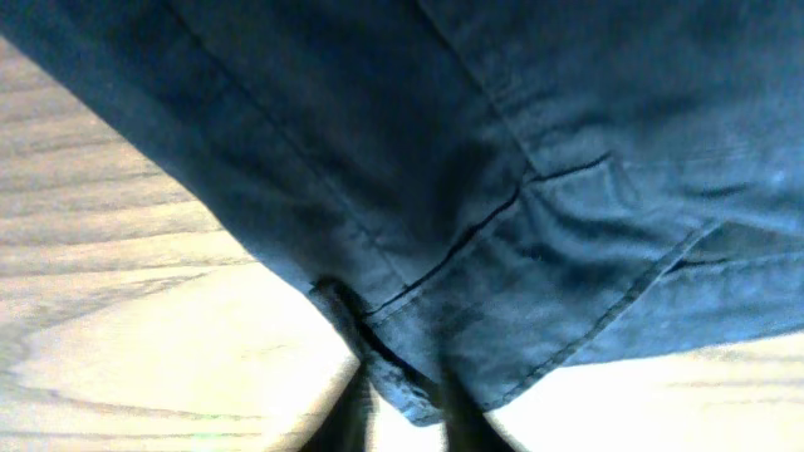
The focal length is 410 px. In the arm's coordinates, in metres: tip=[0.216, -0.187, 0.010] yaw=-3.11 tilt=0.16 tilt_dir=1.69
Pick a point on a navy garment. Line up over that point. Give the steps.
Navy garment: pixel (504, 170)
Spot straight below the gripper: (401, 348)
Error right in the picture: about 0.020 m
Error up in the picture: about 0.044 m
Picture right, in the arm's axes = (cos(yaw), sin(yaw)) = (cos(-3.11), sin(-3.11)) = (-1.000, -0.032)
Picture up, in the arm's axes = (-sin(yaw), cos(yaw)) = (0.032, -1.000)
Move = error right * picture right + error up * picture up = 0.020 * (-1.000, -0.032) + 0.044 * (0.032, -1.000) = (-0.019, -0.045) m
New position = tip + move = (0.216, -0.187) + (-0.019, -0.045) = (0.197, -0.232) m
Distance to move = sqrt((-0.019)^2 + (-0.045)^2) = 0.049 m
Lined up already (within 0.02 m)? 0.049 >= 0.02, so no
